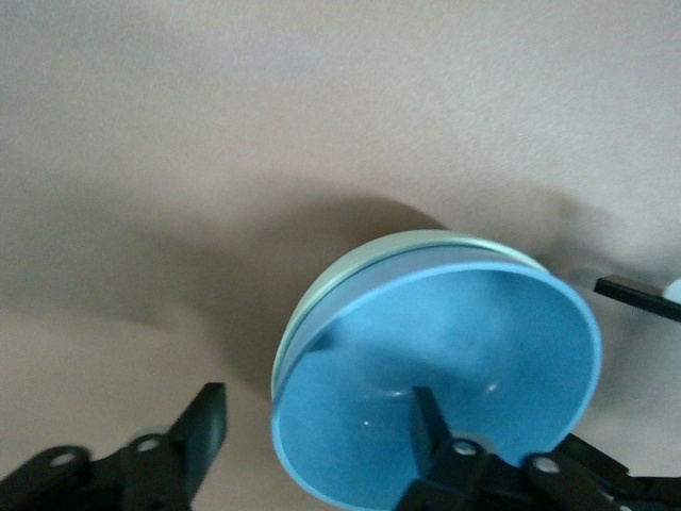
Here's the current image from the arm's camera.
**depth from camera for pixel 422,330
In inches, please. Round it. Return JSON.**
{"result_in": 9}

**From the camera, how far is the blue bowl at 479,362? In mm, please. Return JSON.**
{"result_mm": 215}

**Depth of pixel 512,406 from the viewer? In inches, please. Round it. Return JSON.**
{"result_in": 8}

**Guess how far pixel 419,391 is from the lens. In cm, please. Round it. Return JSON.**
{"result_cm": 15}

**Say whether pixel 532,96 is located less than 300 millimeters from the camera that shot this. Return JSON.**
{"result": true}

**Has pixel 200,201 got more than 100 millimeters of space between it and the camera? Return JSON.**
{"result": true}

